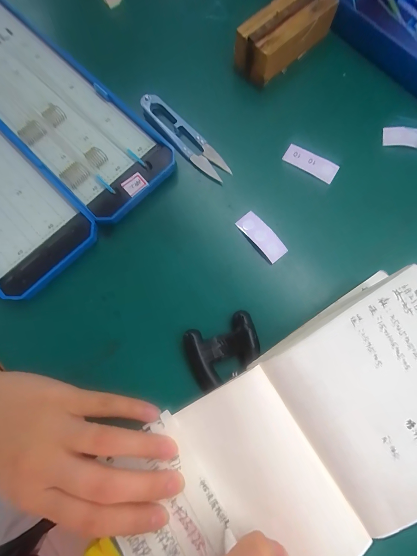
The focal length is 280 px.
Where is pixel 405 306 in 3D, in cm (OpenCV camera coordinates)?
(11.9, 1.7, 16.8)

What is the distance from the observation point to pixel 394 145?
24.2 cm

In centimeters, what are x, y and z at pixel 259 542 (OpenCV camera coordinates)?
(2.6, 13.6, 14.2)

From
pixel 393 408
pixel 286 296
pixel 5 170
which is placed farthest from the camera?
pixel 5 170

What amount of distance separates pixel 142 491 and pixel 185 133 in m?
0.27

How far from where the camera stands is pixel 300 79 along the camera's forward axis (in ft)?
0.84

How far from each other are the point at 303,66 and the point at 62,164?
0.24 metres

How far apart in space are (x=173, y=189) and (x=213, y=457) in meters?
0.21

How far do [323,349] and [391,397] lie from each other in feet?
0.16

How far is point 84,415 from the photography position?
179 mm

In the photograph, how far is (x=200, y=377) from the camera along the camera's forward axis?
19.2 centimetres

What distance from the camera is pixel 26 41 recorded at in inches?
10.70

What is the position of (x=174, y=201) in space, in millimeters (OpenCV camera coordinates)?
(-30, -66, 240)

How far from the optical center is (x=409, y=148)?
24.0 cm

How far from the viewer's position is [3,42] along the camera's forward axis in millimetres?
278

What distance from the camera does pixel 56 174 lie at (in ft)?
0.78

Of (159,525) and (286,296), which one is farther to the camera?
(286,296)

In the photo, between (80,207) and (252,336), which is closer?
(252,336)

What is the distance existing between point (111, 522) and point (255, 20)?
37.1 cm

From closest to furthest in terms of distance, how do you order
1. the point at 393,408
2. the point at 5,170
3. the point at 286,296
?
the point at 393,408, the point at 286,296, the point at 5,170

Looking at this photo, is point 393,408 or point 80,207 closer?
point 393,408

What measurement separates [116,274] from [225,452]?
0.503 ft

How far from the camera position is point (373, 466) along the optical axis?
0.17 m
